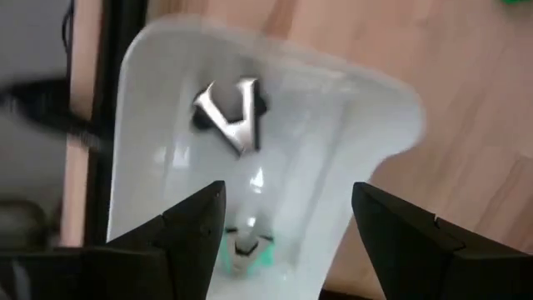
Tell me which way, left or right, the TCP should go for the bin at pixel (366,117). Use a full sentence.
To reach the bin at pixel (366,117), the hand has to go right.
From the gripper's perspective, how far above or below its aim is the bin at pixel (366,117) in cm? Use a full sentence.
In tool coordinates, the vertical delta from the gripper's pointing axis to the bin at pixel (366,117) is 1.1 centimetres up.
I'd like to know the vertical offset, gripper frame, from my fingers' line to the silver stapler remover at pixel (237,131). Use cm. Use a full sentence.
Aligning the fingers with the silver stapler remover at pixel (237,131), as seen in the wrist camera, takes a vertical move of 0.3 centimetres up.
Would a move to the left bring the gripper in line with the silver stapler remover at pixel (237,131)? (yes/no)
yes
Would a 20 centimetres advance of the TCP along its approach vector fall short of the silver stapler remover at pixel (237,131)? (yes/no)
no
How far forward along the tool axis does the bin at pixel (366,117) sit relative to the gripper's fingertips in cm? Use a full sentence.
Along the gripper's pointing direction, the bin at pixel (366,117) lies ahead of the fingertips by 10.5 centimetres.
